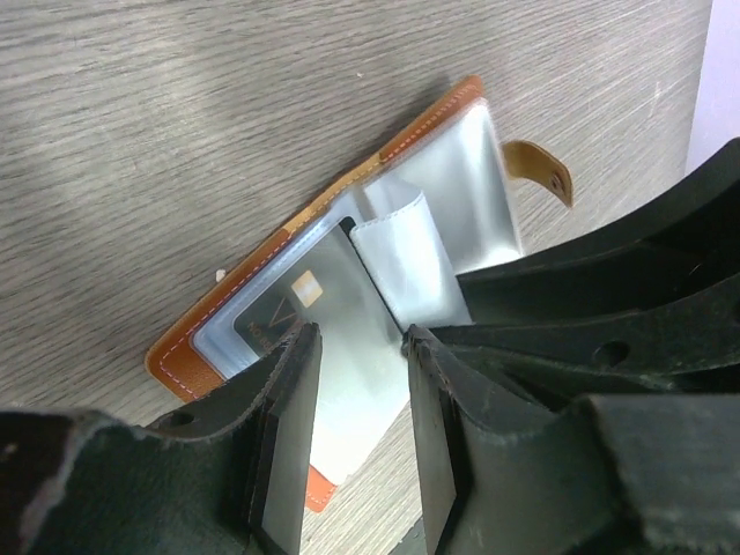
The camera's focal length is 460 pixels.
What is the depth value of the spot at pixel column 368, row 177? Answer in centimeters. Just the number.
15.9
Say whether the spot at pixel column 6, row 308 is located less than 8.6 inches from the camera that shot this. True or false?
True.
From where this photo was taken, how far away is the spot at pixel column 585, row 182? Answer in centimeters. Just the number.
30.7
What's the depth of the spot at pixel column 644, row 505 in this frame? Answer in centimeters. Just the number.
3.0
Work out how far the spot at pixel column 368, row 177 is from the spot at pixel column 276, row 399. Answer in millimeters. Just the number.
95
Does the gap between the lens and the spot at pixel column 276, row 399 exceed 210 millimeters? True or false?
False.
